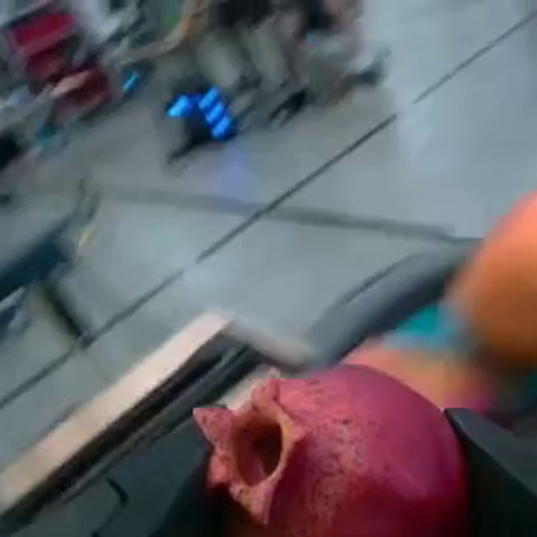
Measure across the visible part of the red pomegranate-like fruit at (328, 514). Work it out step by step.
Actual span ≈ 3.7 cm
Edges: (226, 533), (468, 489)
Span in the image = √((468 - 226)² + (533 - 489)²) = 246 px
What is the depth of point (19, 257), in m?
0.907
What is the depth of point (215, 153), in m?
4.608
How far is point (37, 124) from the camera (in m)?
5.519
